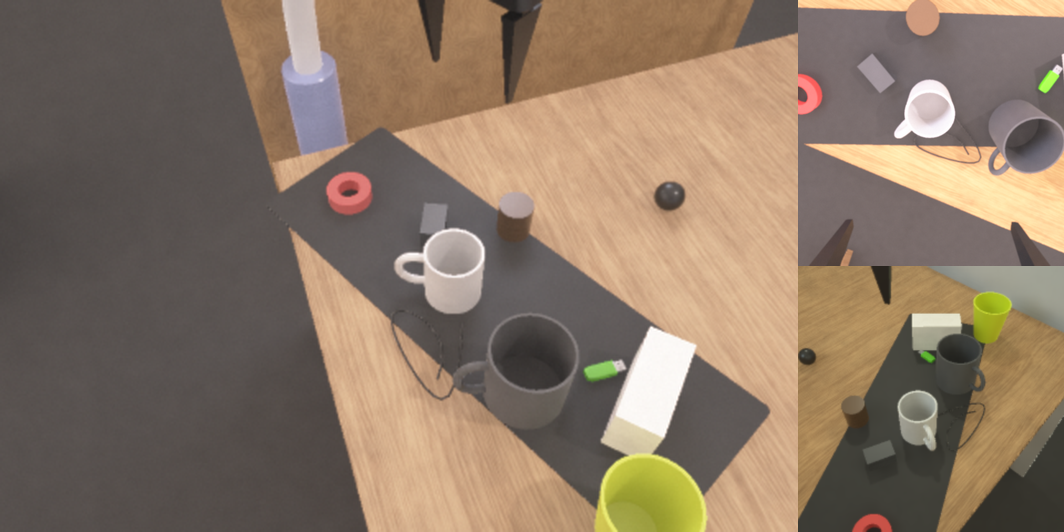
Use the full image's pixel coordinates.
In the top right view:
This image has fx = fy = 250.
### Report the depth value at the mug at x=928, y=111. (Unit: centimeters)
43.8

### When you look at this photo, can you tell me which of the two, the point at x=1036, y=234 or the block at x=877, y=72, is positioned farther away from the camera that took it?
point at x=1036, y=234

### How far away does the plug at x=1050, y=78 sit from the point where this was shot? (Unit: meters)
0.413

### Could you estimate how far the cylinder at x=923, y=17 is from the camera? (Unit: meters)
0.340

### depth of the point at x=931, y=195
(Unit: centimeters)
51.0

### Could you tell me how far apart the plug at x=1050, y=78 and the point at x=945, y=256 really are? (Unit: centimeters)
156.7

